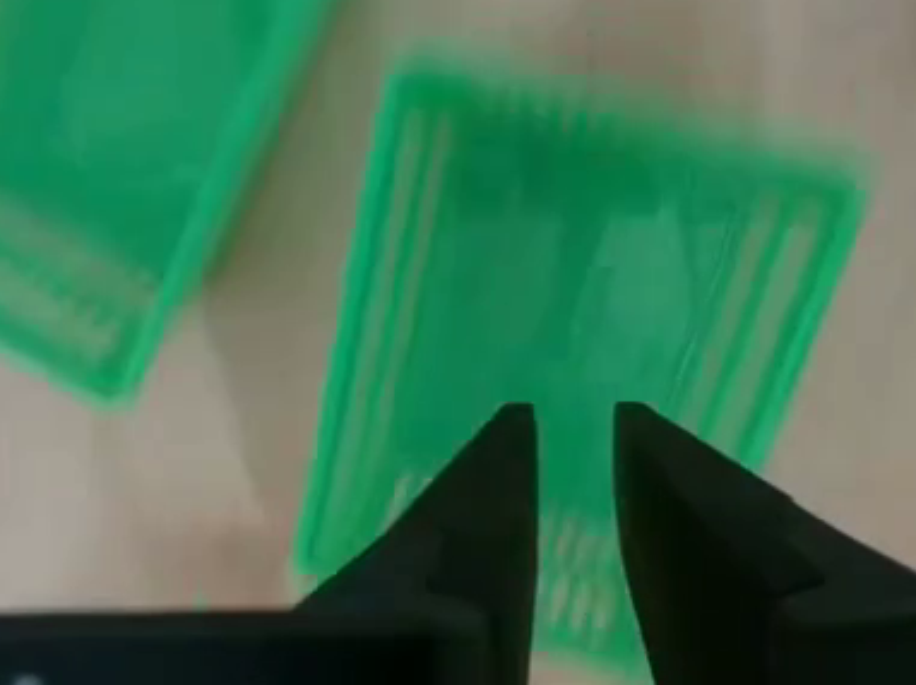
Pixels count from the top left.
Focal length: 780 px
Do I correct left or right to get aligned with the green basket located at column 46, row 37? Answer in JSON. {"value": "left"}
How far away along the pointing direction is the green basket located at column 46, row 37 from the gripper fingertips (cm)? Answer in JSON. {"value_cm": 15.1}
